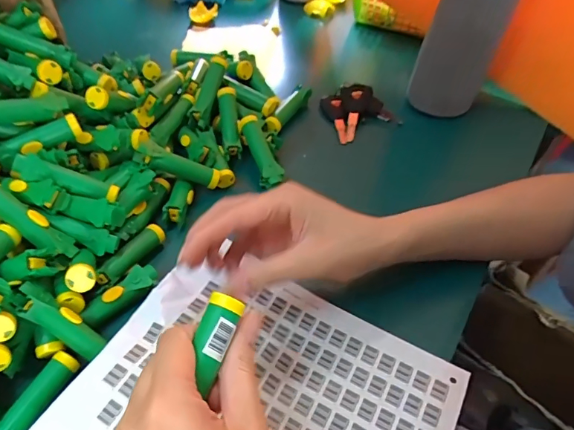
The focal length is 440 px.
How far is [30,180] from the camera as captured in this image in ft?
1.06

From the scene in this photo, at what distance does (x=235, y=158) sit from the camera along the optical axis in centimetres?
45.8

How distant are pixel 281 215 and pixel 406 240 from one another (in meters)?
0.09

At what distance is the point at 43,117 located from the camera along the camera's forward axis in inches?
14.07

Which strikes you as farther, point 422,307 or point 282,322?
point 422,307

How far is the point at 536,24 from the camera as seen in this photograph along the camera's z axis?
558 mm

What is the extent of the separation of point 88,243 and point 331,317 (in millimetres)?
202

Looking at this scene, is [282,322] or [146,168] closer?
[282,322]

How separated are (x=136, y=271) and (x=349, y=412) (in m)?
0.19

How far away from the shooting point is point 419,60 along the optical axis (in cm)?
52.0

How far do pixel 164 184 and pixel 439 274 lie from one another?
0.26 m

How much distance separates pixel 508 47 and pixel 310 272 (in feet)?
1.49

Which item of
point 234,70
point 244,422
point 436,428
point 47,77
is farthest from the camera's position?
point 234,70

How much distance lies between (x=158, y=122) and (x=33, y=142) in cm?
12.9

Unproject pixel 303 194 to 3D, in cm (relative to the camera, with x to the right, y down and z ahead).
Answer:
(1.0, -1.2, 29.8)

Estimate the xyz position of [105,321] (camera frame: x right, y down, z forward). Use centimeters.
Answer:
(-13.8, 8.1, 31.1)

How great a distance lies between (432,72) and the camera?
1.738 ft

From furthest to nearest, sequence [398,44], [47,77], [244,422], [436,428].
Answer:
1. [398,44]
2. [47,77]
3. [436,428]
4. [244,422]

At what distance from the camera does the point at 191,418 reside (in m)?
0.17

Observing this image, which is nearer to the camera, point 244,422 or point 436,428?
point 244,422

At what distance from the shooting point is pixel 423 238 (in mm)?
330

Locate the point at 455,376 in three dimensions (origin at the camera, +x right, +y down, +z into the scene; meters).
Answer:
(0.121, 0.119, 0.328)

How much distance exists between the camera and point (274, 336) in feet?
1.08
